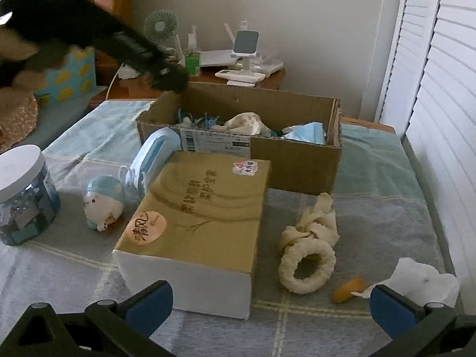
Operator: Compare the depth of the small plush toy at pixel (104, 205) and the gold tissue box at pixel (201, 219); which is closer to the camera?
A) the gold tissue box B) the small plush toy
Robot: A
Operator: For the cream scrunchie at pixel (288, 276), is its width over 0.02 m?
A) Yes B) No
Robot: A
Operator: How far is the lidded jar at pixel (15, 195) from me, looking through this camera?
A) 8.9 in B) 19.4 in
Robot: A
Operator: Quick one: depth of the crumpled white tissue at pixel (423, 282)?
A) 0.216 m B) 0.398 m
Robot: A
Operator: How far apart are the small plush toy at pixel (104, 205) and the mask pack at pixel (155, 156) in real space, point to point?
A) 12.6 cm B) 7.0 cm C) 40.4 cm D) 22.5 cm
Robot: B
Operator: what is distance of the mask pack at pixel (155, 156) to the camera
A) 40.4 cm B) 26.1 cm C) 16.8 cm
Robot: B
